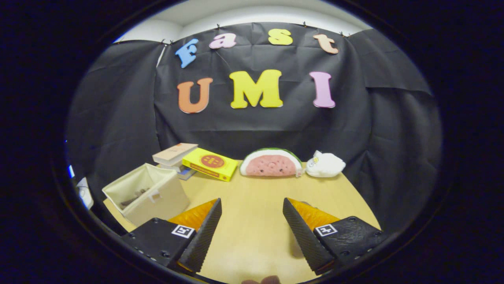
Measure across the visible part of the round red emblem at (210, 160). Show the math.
Physical span ≈ 12.7 cm
Opposite edges: (200, 158), (224, 164)
Span in pixels = √((224 - 200)² + (164 - 158)²) = 25 px
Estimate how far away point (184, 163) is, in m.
0.559
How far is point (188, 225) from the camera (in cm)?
7.4
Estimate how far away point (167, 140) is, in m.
0.955
